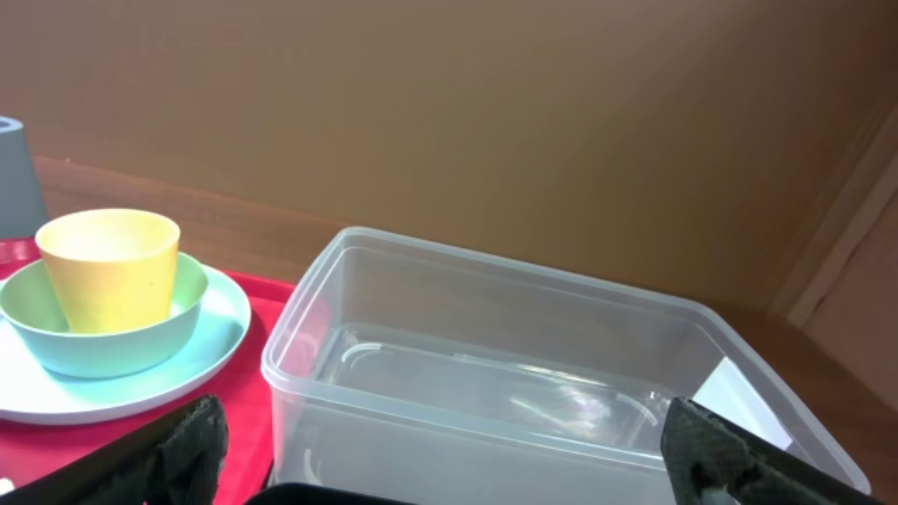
Q1. If the cup were slid to the bowl at pixel <82, 355>, which way would it move in the image, down or up?
A1. down

Q2. gripper needs to avoid the cup — move left or right?
A2. right

Q3. Is the end effector offset to the left relative to the bowl at pixel <82, 355>? Reply YES or NO.
A3. NO

